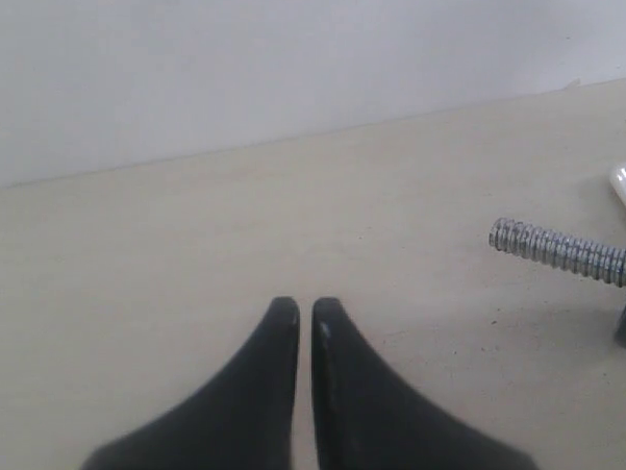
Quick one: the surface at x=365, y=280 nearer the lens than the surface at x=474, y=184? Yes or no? Yes.
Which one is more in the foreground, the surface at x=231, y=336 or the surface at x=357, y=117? surface at x=231, y=336
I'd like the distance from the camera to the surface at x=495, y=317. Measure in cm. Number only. 37.2
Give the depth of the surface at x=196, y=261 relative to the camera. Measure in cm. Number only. 48.7
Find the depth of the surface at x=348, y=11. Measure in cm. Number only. 60.3
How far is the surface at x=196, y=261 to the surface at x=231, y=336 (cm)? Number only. 11.4
